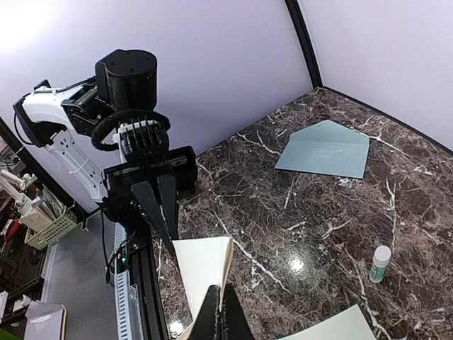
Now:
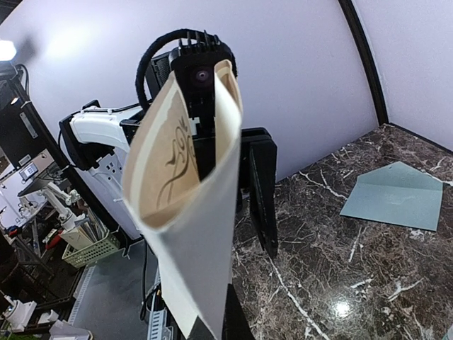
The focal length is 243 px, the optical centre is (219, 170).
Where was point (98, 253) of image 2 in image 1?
[58, 231]
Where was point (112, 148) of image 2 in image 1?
[63, 125]
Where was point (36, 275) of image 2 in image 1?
[0, 270]
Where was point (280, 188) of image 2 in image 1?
[220, 149]
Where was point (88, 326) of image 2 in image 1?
[60, 301]
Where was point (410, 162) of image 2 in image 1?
[340, 120]
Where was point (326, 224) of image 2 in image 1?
[263, 178]
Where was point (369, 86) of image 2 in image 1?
[302, 53]
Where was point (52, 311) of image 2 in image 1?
[24, 296]
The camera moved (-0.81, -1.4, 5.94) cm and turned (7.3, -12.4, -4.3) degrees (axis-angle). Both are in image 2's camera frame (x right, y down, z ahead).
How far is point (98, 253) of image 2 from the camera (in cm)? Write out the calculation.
Match in image 1: (58, 231)
Lens distortion: too large to triangulate
Estimated depth: about 81.7 cm
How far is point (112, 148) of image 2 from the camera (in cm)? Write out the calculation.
Match in image 1: (63, 125)
Lens distortion: too large to triangulate
Estimated depth: about 48.5 cm
